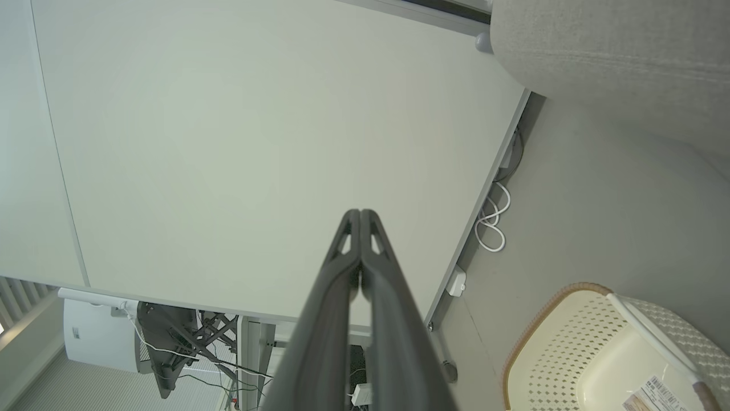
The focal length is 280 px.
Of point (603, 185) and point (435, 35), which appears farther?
point (435, 35)

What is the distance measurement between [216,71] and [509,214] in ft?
2.727

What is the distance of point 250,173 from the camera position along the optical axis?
0.741 m

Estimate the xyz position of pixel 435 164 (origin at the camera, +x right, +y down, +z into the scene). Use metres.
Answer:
(0.200, -0.107, 0.756)

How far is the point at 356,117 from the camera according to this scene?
0.689 meters

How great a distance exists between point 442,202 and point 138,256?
0.937 metres

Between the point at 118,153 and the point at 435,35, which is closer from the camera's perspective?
the point at 435,35

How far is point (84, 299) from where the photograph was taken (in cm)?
88.1

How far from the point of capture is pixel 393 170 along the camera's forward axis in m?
0.757

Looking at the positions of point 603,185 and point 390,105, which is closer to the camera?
point 603,185

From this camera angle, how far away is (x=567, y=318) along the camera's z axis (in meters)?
0.419

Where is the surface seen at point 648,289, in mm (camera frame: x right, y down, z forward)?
(451, 135, 413)

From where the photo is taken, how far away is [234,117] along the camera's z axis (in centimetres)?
67.3

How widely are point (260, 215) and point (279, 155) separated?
0.191 metres

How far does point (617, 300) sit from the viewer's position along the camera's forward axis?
30.7 cm

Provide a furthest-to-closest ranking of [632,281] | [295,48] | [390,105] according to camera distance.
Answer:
[390,105] > [295,48] > [632,281]

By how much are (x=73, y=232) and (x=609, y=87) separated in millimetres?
1211

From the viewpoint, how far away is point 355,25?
1.975ft

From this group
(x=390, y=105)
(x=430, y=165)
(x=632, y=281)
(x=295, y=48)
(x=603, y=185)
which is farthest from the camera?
(x=430, y=165)

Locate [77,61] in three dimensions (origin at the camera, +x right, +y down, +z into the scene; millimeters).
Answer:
(-641, -321, 591)

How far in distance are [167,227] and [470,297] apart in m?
0.953

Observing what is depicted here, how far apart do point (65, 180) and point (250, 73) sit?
1.948ft

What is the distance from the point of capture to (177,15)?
571mm
